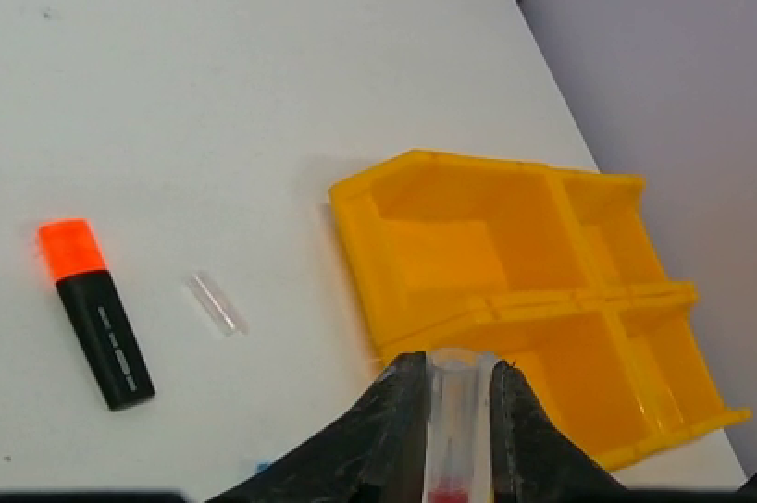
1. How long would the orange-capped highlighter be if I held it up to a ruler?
0.104 m
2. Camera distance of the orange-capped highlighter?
0.373 m
